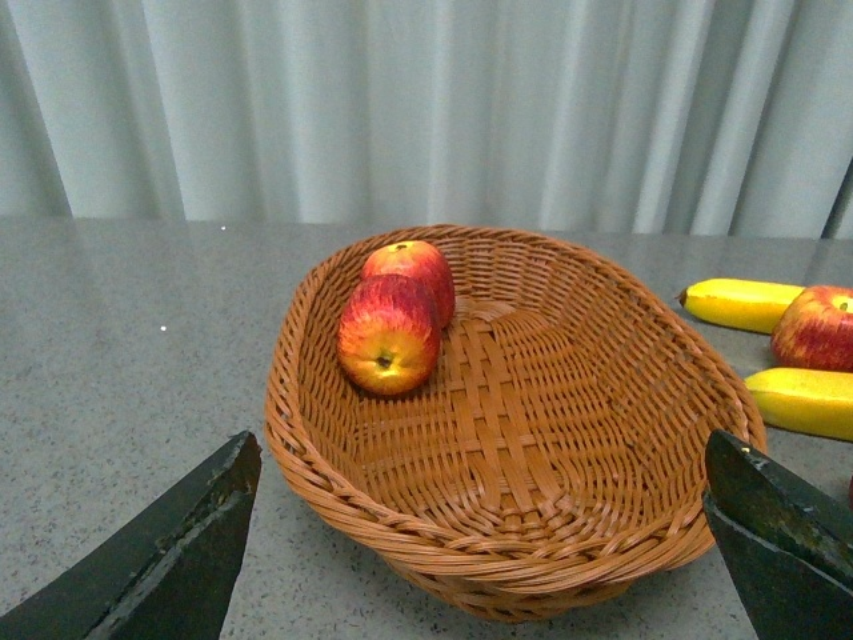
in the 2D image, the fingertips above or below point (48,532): above
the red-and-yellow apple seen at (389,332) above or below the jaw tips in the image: above
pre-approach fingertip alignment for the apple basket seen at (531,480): right 4.7 centimetres, then down 14.1 centimetres
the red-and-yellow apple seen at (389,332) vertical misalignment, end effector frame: down 9.0 centimetres
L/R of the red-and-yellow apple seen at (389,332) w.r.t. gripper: left
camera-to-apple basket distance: 28.1 centimetres
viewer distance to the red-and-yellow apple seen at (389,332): 31.3 centimetres
